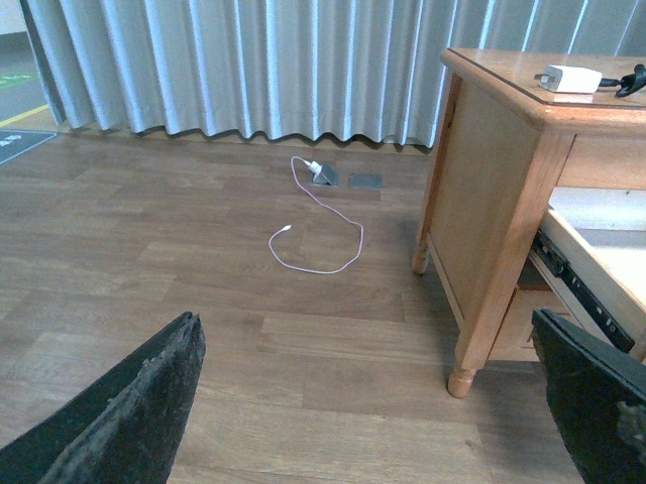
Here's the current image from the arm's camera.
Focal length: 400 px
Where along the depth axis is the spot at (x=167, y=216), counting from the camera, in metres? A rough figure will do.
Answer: approximately 1.23 m
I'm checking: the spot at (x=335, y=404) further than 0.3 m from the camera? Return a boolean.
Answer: true
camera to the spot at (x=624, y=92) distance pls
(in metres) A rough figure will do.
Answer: approximately 0.45 m
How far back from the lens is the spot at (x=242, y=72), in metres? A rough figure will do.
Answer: approximately 1.60 m
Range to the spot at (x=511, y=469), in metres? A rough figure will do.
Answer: approximately 0.60 m
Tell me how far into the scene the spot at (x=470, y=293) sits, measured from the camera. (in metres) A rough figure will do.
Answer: approximately 0.64 m
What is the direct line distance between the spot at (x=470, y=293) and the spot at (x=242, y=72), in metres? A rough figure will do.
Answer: approximately 1.35 m
